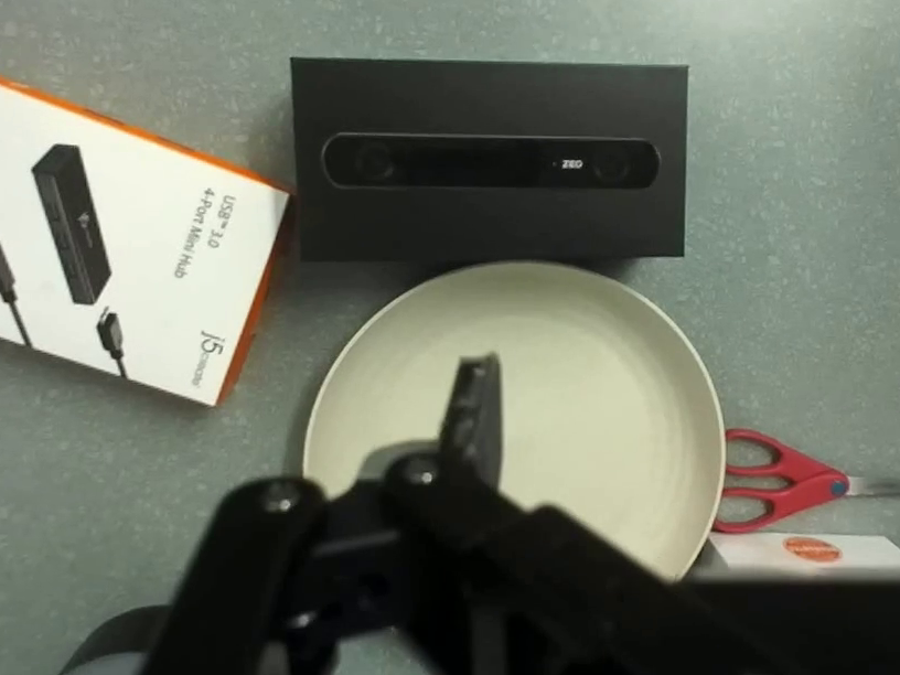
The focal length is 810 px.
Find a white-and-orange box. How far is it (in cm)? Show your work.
Pixel: (85, 236)
Edge pixels: (29, 344), (104, 116)
Apparent size = √((104 − 29)² + (344 − 116)²) = 240 px
Real size ≈ 12.6 cm
Depth = focal length × real size / apparent size = 810 × 12.6 / 240 = 42.5 cm
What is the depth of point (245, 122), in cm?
46.1
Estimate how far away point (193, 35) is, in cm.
45.0
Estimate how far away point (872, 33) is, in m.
0.503
